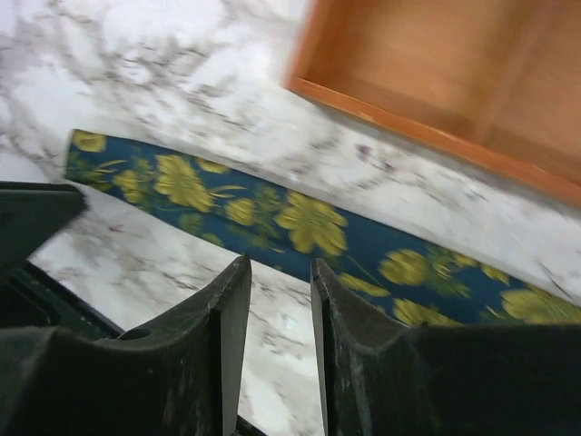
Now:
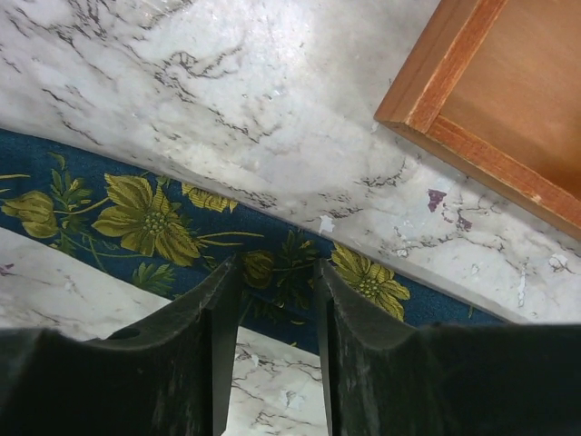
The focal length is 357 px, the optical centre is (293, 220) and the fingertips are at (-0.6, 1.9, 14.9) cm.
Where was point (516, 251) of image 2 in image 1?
[434, 185]
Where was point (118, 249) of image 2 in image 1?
[170, 204]
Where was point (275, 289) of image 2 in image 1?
[258, 225]
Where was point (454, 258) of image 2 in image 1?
[387, 196]
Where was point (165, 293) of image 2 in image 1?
[199, 234]
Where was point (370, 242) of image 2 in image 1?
[324, 189]
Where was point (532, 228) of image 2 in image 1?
[442, 166]
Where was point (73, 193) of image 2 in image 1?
[144, 167]
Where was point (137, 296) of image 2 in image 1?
[183, 240]
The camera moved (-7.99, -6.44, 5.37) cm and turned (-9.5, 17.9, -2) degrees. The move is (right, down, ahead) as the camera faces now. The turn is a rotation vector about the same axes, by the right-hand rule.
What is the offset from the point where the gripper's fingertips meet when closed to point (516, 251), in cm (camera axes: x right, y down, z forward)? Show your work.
In image 1: (434, 185)
Lens distortion: small
Corrected for the turn = (434, 185) rotated by (9.5, -17.9, 2) degrees = (320, 131)
Disparity in x = 320 - 516 = -196 px
Pixels from centre = 320 - 293 = 27 px
Depth = (focal length · move right - pixels from centre · move ahead) / disparity = (357 · (-7.99) - 27 · 5.37) / (-196) = (-2852.43 - 144.99) / (-196) = -2997.42 / (-196) = 15.3 cm
Right of the camera = (x - centre x) · depth / focal length = (516 - 293) · 15.3 / 357 = 9.6 cm
Down from the camera = (y - centre y) · depth / focal length = (251 - 220) · 15.3 / 357 = 1.3 cm
From the fingertips = (right, down, depth) - fingertips = (9.6, 1.3, 15.3) - (-0.6, 1.9, 14.9) = (10.2, -0.6, 0.4) cm
Between the fingers? no
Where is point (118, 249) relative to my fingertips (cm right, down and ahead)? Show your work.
In image 1: (170, 204)
Lens distortion: small
Corrected for the turn = (170, 204) rotated by (9.5, -17.9, 2) degrees = (21, 127)
Disparity in y = 127 - 249 = -122 px
Pixels from centre = 127 - 220 = -93 px
Depth = (focal length · move down - pixels from centre · move ahead) / disparity = (357 · (-6.44) - (-93) · 5.37) / (-122) = (-2299.08 - (-499.41)) / (-122) = -1799.67 / (-122) = 14.8 cm
Right of the camera = (x - centre x) · depth / focal length = (118 - 293) · 14.8 / 357 = -7.3 cm
Down from the camera = (y - centre y) · depth / focal length = (249 - 220) · 14.8 / 357 = 1.2 cm
From the fingertips = (right, down, depth) - fingertips = (-7.3, 1.2, 14.8) - (-0.6, 1.9, 14.9) = (-6.7, -0.7, -0.1) cm
Between the fingers? no
